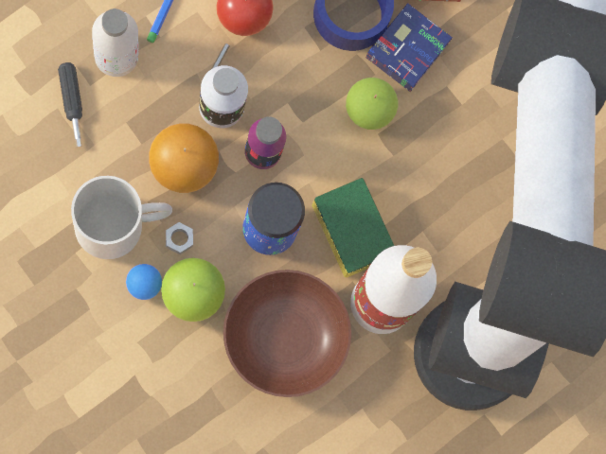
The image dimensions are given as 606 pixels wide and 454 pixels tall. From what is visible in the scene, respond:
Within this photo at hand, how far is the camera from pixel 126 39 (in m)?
2.144

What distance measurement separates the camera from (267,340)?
86.84 inches

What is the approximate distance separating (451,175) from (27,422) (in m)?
0.594

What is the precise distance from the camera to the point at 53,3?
89.17 inches

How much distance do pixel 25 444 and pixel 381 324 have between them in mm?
441

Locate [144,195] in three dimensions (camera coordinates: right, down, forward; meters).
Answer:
(-0.192, -0.038, 2.230)

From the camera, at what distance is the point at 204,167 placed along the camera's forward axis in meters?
2.174

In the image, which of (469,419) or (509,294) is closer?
(509,294)

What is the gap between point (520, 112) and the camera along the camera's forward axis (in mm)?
1889

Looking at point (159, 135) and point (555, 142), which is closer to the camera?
point (555, 142)

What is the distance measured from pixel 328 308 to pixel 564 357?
0.972 ft

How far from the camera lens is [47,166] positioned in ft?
7.304

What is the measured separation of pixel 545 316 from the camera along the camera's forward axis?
1.752 meters

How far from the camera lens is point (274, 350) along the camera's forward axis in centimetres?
220.4

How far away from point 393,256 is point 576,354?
1.125ft

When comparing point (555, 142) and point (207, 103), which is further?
point (207, 103)

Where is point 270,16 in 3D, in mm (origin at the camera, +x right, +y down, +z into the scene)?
(-40, -257, 2244)
